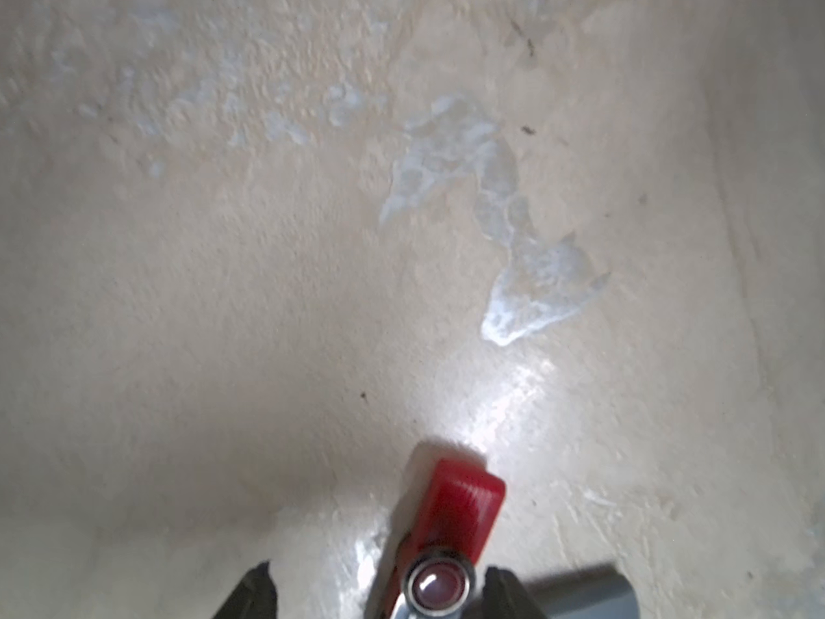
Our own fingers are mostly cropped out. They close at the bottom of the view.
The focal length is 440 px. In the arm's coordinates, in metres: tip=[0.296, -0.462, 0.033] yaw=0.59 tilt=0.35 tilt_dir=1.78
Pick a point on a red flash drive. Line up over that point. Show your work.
Red flash drive: at (431, 586)
Where the gripper would land: (379, 556)
Offset right in the image: about 0.012 m
Offset up in the image: about -0.004 m
Image right, in the arm's axes = (cos(yaw), sin(yaw)) = (cos(0.59), sin(0.59)) = (0.831, 0.556)
Image up, in the arm's axes = (-sin(yaw), cos(yaw)) = (-0.556, 0.831)
Move = offset right * image right + offset up * image up = 0.012 * (0.831, 0.556) + (-0.004) * (-0.556, 0.831) = (0.012, 0.003) m
Target = tip + move = (0.296, -0.462) + (0.012, 0.003) = (0.308, -0.459) m
Distance to move = sqrt(0.012^2 + 0.003^2) = 0.012 m
Lined up before the move (within 0.02 m)? 0.012 < 0.02, so yes
